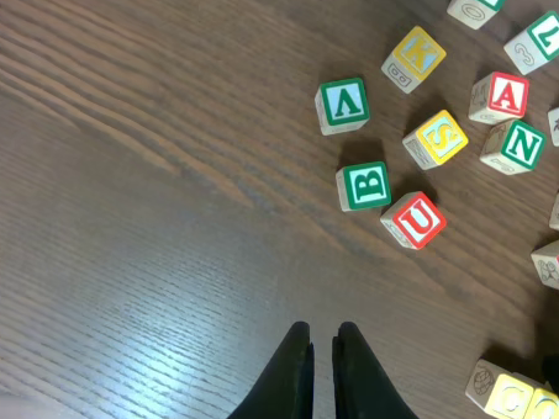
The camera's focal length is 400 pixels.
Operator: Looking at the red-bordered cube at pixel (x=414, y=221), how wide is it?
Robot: ~3.4 centimeters
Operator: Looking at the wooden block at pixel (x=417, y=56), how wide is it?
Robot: ~4.0 centimeters
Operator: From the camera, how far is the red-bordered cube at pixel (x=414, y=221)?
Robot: ~27.9 centimeters
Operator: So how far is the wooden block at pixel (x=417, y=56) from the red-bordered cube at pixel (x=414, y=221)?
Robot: ~11.8 centimeters
